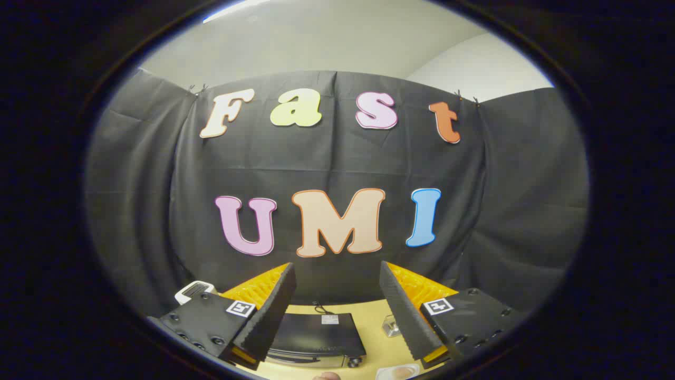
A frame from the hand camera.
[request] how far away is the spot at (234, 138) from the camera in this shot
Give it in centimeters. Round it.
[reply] 63cm
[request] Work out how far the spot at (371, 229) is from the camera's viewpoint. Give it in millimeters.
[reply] 679mm
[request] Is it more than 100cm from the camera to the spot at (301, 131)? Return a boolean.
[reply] False
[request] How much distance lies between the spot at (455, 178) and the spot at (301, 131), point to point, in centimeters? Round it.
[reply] 77cm
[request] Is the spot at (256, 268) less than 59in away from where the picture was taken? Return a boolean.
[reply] True
